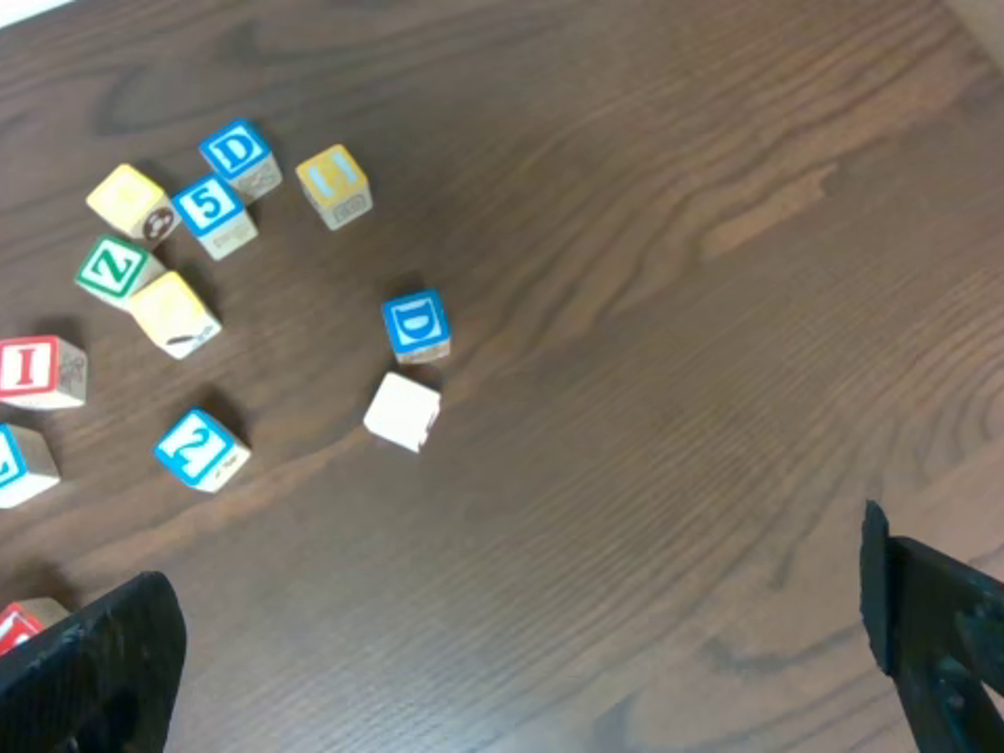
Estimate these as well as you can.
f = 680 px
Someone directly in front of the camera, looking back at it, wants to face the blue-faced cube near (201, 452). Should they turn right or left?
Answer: right
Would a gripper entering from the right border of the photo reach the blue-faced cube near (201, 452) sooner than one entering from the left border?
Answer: no
